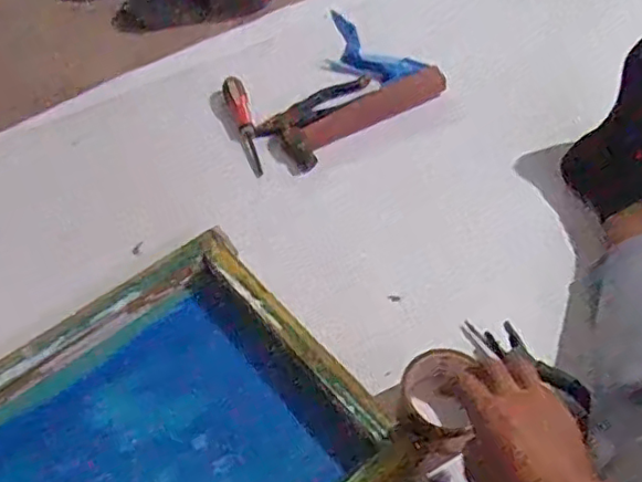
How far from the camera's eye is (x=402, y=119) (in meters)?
0.903

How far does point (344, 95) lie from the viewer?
941mm

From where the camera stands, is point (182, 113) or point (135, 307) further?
point (182, 113)

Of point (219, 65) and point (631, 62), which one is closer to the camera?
point (631, 62)

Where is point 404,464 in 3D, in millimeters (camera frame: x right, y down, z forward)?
(79, 210, 606)

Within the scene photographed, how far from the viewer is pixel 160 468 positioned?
639 mm

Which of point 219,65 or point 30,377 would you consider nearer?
point 30,377

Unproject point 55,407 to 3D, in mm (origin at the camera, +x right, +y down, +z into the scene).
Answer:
(-273, 171, 656)

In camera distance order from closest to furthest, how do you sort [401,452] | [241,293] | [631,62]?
1. [401,452]
2. [241,293]
3. [631,62]

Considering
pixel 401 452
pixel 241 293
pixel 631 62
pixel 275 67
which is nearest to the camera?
pixel 401 452

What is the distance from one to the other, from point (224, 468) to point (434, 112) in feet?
1.864

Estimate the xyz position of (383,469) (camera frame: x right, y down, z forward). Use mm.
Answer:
(59, 214, 604)

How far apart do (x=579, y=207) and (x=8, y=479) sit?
2.245 feet

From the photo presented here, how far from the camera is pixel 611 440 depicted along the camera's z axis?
575 mm

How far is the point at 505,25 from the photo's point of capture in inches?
39.68

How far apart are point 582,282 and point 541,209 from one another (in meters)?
0.110

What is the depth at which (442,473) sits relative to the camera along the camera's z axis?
60.5 cm

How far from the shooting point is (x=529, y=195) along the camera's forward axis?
826 mm

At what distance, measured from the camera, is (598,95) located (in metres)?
0.969

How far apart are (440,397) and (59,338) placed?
1.332ft

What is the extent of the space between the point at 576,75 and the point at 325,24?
15.28 inches

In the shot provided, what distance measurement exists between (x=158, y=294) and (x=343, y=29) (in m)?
0.508

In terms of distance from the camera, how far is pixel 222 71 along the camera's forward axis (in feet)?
3.202
